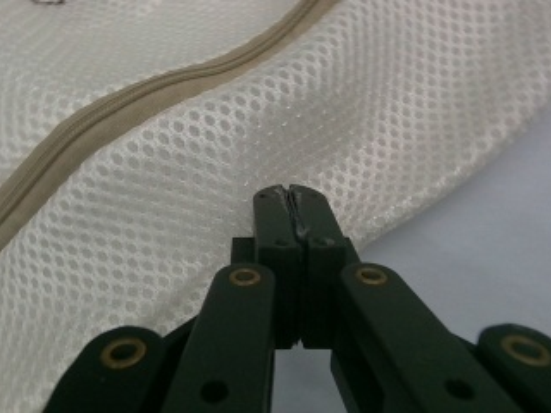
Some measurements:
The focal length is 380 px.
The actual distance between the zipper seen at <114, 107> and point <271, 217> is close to 2.8 inches.
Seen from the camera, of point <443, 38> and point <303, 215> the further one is point <443, 38>.
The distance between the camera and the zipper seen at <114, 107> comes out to 4.8 inches.
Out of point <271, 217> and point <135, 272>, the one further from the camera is point <135, 272>.
